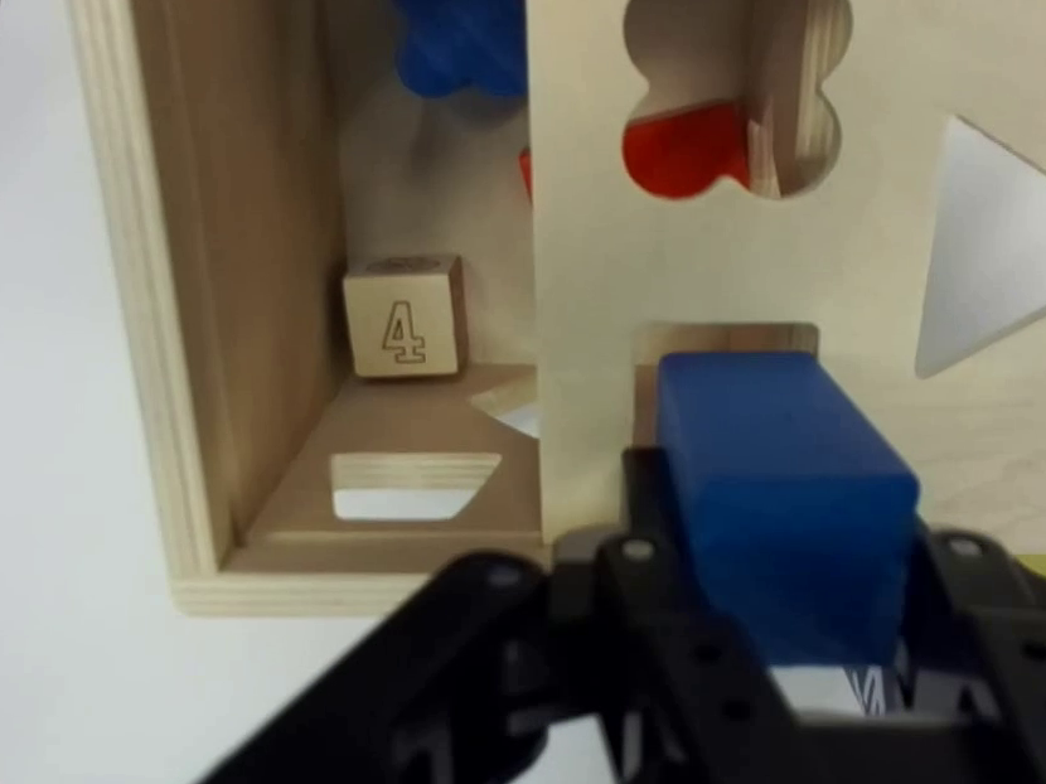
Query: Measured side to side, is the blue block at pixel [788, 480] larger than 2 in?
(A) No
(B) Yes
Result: A
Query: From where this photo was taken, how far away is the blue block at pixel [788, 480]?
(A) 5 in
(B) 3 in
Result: A
